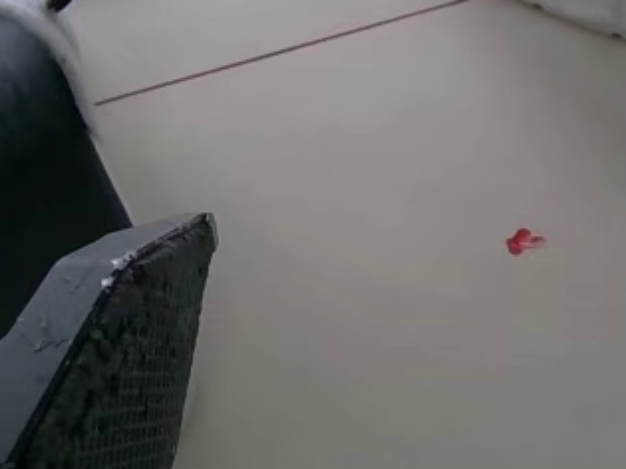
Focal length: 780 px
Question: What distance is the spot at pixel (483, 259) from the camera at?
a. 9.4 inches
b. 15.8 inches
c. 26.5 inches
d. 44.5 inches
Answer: a. 9.4 inches

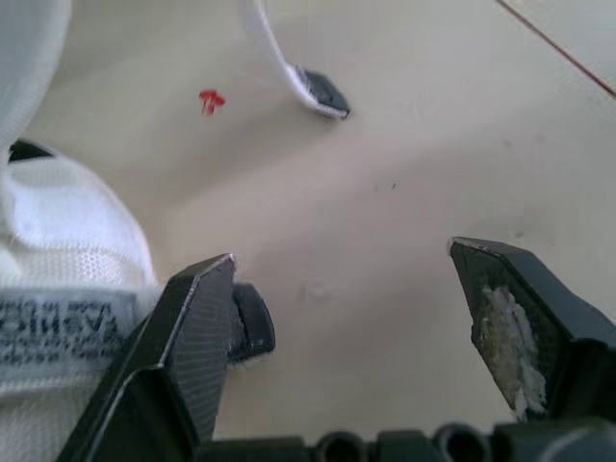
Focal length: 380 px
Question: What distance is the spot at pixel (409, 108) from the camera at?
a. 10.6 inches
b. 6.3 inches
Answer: b. 6.3 inches

